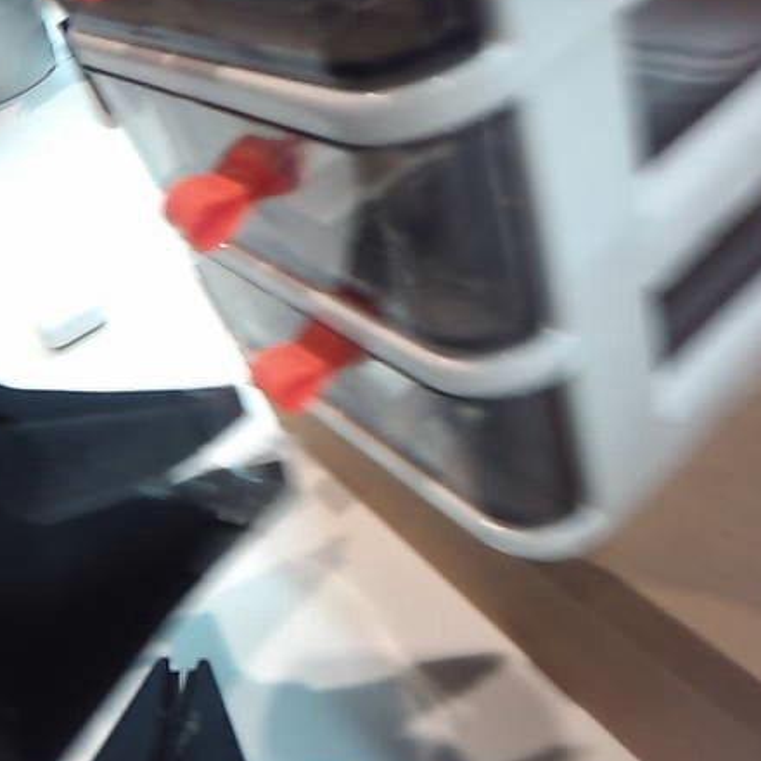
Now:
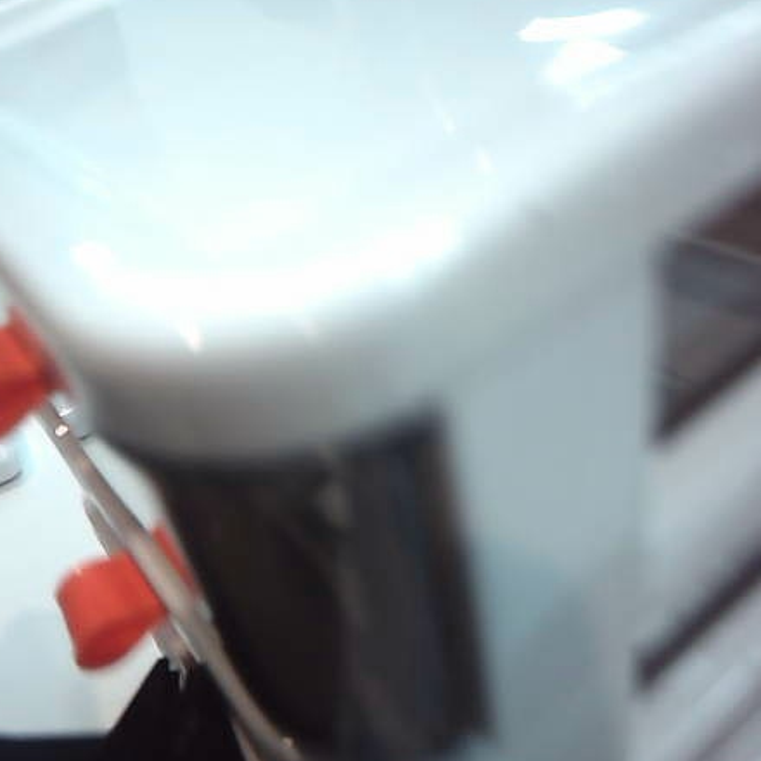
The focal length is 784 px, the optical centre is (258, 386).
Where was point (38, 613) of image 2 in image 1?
hidden
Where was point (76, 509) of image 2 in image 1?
[164, 338]
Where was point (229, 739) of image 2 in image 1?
on the gripper
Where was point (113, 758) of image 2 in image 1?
on the gripper
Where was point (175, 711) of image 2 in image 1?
on the gripper
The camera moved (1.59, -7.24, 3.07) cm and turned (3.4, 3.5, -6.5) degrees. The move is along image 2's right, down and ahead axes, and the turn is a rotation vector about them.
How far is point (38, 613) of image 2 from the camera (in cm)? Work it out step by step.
In image 1: hidden, so can't triangulate
Depth by eye ≈ 36.4 cm
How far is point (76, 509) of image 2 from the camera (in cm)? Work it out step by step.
In image 1: (164, 338)
Lens distortion: small
With the camera's turn undone = (164, 338) rotated by (-3.4, -3.5, 6.5) degrees = (119, 371)
Disparity in y = 371 - 509 = -138 px
Pixels from centre = 371 - 386 = -15 px
Depth = (focal length × move down - pixels from centre × move ahead) / disparity = (784 × (-7.24) - (-15) × 3.07) / (-138) = (-5676.16 - (-46.05)) / (-138) = -5630.11 / (-138) = 40.8 cm
